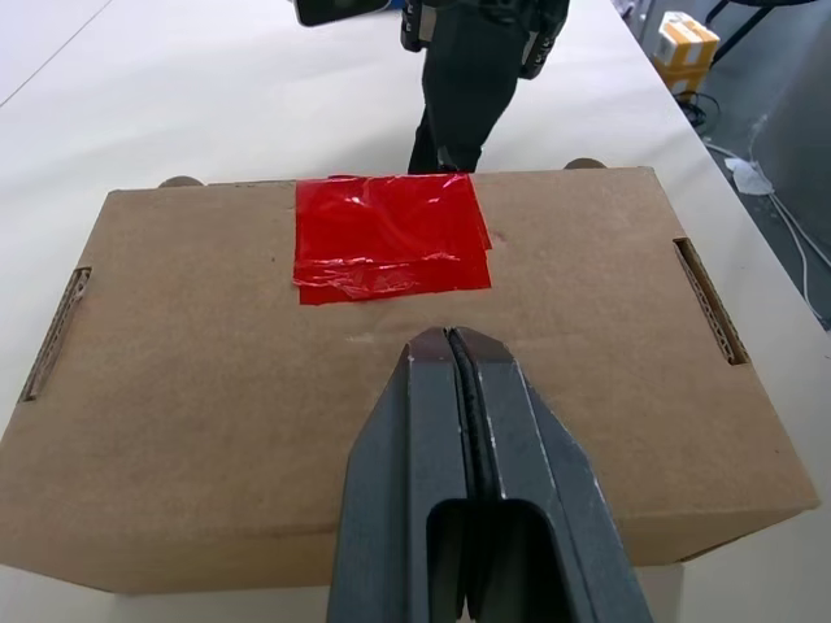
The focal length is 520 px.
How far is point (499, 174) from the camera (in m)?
0.14
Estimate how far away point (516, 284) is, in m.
0.12
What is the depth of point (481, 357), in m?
0.08
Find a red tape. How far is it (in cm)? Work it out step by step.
Position in the image: (391, 238)
Edges: (295, 243), (486, 228)
Apparent size = sqrt((486 - 295)^2 + (243 - 228)^2) = 192 px
True size ≈ 4.7 cm
Distance from the camera = focal length * true size / apparent size = 520 * 4.7 / 192 = 12.7 cm
